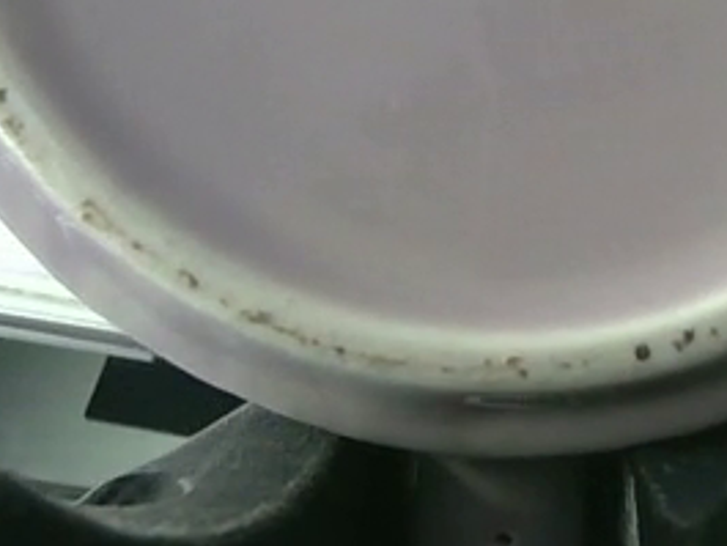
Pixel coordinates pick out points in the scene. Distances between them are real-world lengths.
pixel 588,69 to pixel 486,371 dist - 2.3 cm.
pixel 621,102 distance to camera - 7.8 cm.
3D distance between pixel 580,15 and pixel 613,360 - 2.5 cm.
viewer distance to pixel 580,15 - 7.7 cm.
